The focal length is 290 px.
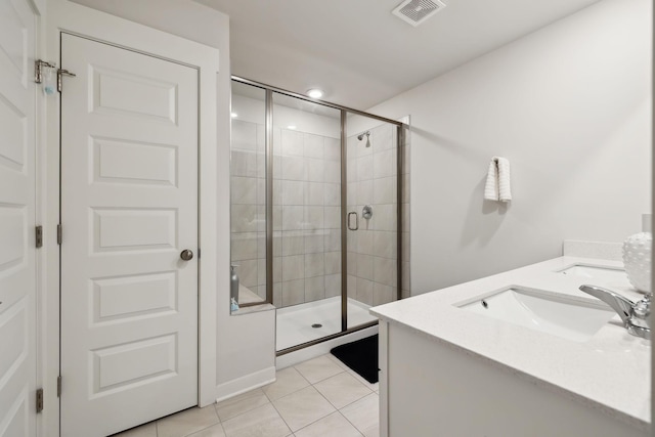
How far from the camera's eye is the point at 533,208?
2.11 metres

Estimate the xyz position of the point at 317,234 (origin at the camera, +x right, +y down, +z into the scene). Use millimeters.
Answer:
(-111, 186, 3248)

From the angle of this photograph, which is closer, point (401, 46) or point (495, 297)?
point (495, 297)

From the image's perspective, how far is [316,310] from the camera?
325 centimetres

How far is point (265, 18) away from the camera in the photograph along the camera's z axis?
1.96 metres

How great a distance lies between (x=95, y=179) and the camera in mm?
1429

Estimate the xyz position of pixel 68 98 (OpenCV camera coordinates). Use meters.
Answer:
(-1.24, -0.57, 1.36)

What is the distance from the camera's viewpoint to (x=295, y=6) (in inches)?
72.7

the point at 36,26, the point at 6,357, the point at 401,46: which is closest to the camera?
the point at 6,357

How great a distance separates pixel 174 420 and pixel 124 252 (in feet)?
3.22

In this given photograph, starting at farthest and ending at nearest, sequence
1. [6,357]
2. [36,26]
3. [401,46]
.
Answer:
[401,46]
[36,26]
[6,357]

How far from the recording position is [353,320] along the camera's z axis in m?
2.89

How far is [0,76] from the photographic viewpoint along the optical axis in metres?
0.93

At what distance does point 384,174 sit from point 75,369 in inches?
113

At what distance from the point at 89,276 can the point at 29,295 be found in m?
0.22

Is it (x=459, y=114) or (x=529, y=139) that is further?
(x=459, y=114)

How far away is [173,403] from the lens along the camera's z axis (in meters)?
1.62

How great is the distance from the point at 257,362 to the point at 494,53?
2980 millimetres

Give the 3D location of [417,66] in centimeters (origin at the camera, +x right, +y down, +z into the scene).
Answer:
(81, -138, 258)

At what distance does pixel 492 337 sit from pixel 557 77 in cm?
213

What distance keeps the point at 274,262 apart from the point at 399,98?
2270 mm

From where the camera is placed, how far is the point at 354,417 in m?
1.63
